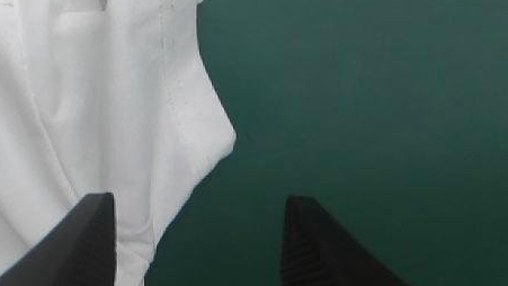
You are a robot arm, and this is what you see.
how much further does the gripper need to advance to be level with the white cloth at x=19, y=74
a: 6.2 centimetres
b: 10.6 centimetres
b: 10.6 centimetres
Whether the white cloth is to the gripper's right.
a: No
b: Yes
a: No
